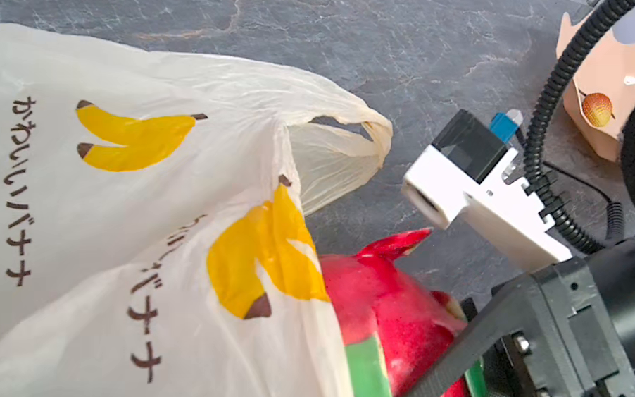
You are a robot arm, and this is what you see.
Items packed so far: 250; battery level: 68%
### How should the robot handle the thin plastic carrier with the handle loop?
Grip it gently by the handle loop and lift slowly so the thin plastic doesn't tear.

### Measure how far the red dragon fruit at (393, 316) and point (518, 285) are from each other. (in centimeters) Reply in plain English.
approx 5.1 cm

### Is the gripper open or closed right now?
I can't tell for sure, because the ends of the gripper's fingers aren't clearly in view.

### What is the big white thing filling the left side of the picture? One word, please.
Bag

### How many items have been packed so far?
250 items

